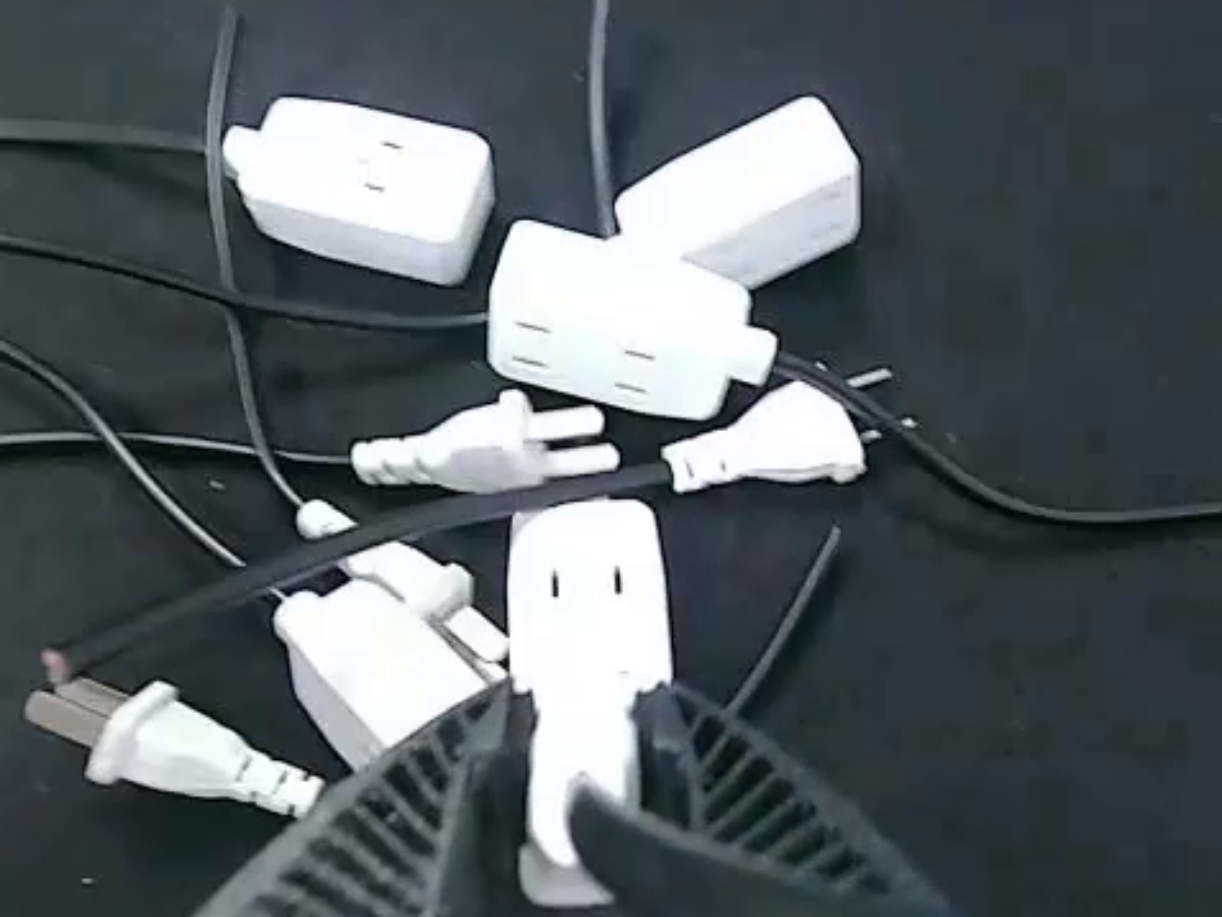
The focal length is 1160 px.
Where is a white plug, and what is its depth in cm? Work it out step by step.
Position in the image: (362, 185)
Edge pixels: (223, 153), (487, 215)
Apparent span = √((487 − 223)² + (215 − 153)²) = 271 px
True span ≈ 6.0 cm
Distance = focal length × true span / apparent span = 1160 × 6.0 / 271 = 25.7 cm
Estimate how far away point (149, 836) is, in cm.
21.7
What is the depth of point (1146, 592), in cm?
24.1
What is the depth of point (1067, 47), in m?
0.294
